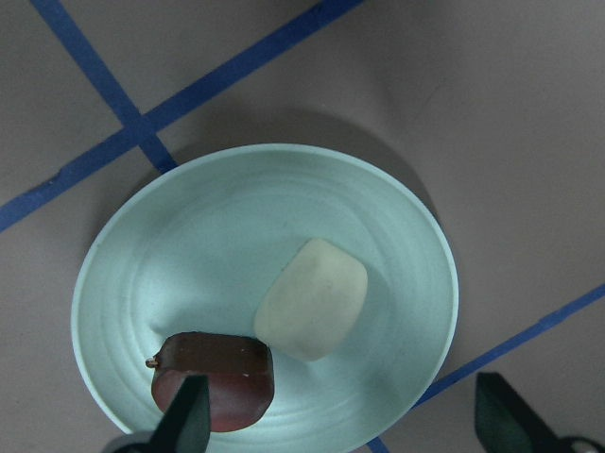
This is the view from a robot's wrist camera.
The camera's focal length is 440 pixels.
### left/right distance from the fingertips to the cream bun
Roughly 9 mm to the left for the cream bun.

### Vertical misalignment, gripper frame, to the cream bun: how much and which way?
That's 12 mm up, gripper frame.

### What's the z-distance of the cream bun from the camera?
Estimated at 231 mm.

